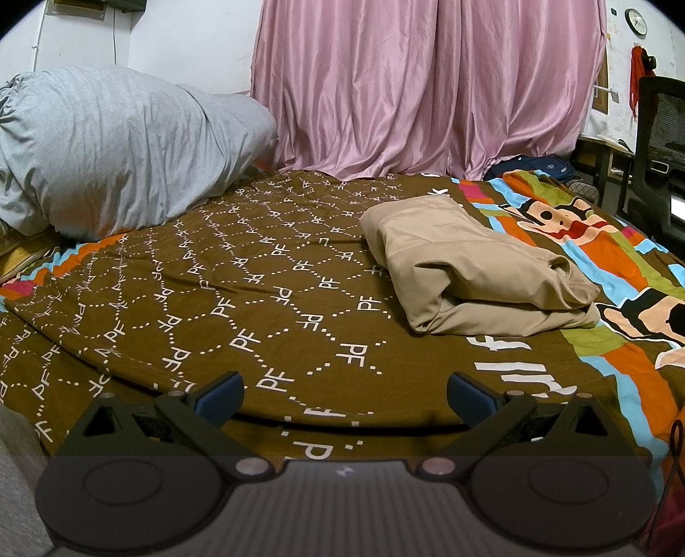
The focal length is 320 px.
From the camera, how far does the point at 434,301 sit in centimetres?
31.3

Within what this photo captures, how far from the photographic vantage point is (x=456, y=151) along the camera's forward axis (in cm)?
134.0

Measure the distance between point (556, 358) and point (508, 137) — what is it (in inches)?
56.29

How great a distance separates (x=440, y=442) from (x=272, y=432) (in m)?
0.12

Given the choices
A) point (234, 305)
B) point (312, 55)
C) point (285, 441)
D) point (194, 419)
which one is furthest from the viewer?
point (312, 55)

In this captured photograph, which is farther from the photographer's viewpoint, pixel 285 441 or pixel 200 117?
pixel 200 117

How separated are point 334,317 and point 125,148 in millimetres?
668

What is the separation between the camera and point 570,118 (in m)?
1.16

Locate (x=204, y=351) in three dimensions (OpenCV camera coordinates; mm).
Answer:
(-141, 55, 298)

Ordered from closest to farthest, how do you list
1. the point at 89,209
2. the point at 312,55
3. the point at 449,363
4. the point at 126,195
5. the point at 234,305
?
the point at 449,363, the point at 234,305, the point at 89,209, the point at 126,195, the point at 312,55

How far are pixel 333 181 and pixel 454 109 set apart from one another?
0.73m

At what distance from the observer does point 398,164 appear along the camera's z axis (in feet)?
4.03

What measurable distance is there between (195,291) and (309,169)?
0.88 meters

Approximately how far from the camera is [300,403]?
0.789 feet

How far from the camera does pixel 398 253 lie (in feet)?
1.14

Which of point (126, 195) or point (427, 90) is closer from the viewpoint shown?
point (126, 195)

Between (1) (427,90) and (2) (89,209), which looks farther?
(1) (427,90)

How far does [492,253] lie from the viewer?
0.32 metres

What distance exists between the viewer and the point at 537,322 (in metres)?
0.33

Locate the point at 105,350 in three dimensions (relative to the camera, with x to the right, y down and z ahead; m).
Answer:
(-0.247, 0.055, 0.259)

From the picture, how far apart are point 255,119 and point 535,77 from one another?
1.32 meters

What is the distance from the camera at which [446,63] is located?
1077mm

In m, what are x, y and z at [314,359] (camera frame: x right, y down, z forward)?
(-0.028, 0.059, 0.297)
